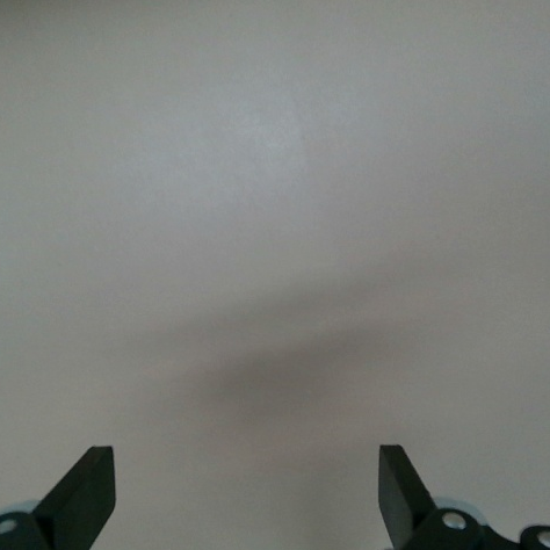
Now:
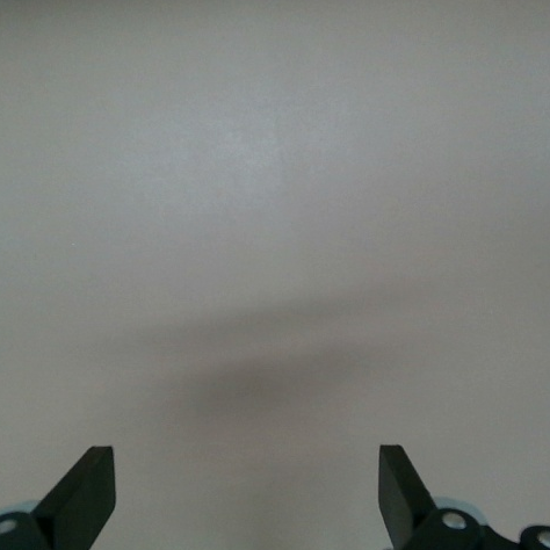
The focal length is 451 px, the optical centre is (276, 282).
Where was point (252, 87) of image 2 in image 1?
[265, 64]
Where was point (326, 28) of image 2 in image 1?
out of view
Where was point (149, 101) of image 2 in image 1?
[159, 91]
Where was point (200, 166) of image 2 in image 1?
[218, 154]
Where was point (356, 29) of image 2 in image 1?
out of view
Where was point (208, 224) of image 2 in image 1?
[232, 214]
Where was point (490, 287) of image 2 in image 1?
[538, 253]
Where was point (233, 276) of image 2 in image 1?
[264, 267]
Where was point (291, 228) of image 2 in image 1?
[320, 210]
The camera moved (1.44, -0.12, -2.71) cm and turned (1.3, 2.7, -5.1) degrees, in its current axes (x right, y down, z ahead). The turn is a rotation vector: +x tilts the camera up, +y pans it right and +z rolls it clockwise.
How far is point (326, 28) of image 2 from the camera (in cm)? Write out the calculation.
Match in image 1: out of view, so can't triangulate
Estimated depth ≈ 52.5 cm
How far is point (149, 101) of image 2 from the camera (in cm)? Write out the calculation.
Match in image 1: (159, 91)
Lens distortion: small
With the camera's turn undone = (159, 91) rotated by (-1.3, -2.7, 5.1) degrees = (154, 90)
Disparity in y = 90 − 101 = -11 px
Pixels from centre = 90 − 282 = -192 px
Depth = (focal length × move down − pixels from centre × move ahead) / disparity = (451 × (-0.12) − (-192) × (-2.71)) / (-11) = (-54.12 − 520.32) / (-11) = -574.44 / (-11) = 52.2 cm
